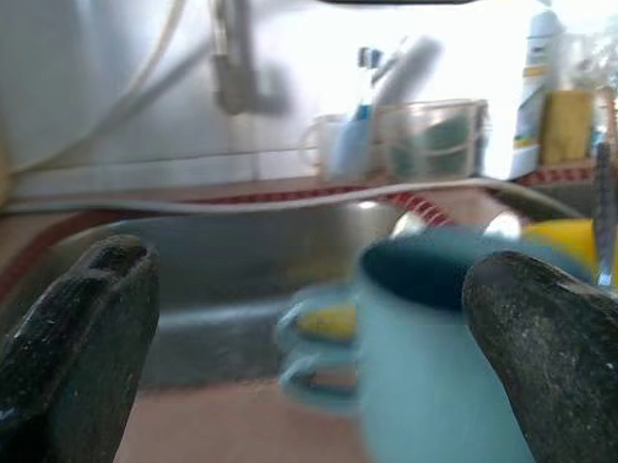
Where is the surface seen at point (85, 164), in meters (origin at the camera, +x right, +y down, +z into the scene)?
(-0.281, -0.084, 0.602)

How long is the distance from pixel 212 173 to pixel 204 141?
0.04m

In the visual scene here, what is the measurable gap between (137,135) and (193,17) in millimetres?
156

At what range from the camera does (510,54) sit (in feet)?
1.82

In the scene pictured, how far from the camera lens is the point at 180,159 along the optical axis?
623 millimetres

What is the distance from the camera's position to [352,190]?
592 millimetres

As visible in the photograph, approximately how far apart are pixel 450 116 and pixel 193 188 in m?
0.32

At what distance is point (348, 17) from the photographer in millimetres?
599

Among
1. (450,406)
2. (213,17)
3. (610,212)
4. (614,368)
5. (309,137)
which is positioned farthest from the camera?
(309,137)

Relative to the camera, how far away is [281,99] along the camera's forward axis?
61.9 centimetres

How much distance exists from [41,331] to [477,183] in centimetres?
57.0

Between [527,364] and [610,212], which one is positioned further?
[610,212]

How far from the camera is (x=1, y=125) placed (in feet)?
1.86

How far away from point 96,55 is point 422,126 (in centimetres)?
38.6

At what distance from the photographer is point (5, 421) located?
0.05 metres

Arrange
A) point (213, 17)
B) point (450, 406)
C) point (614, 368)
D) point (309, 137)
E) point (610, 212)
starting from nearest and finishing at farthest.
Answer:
point (614, 368) < point (450, 406) < point (610, 212) < point (213, 17) < point (309, 137)

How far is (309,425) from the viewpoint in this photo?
0.796 ft

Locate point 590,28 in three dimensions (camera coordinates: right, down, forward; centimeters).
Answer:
(33.9, -24.6, 61.0)

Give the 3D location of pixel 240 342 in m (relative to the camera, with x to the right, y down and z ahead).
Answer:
(-0.079, 0.127, 0.563)

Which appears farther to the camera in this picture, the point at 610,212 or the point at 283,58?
the point at 283,58

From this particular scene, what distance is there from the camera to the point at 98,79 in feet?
1.88

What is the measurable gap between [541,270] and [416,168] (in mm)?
489
